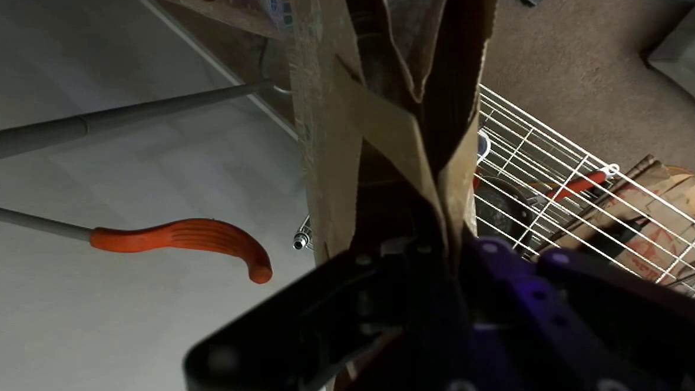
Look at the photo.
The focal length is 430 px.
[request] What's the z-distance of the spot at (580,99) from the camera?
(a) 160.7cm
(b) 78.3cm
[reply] (a)
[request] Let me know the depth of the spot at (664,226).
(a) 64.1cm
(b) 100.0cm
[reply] (b)
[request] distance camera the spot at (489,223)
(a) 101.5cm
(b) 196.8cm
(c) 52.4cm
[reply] (a)
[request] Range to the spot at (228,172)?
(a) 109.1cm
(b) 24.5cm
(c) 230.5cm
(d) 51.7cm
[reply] (a)
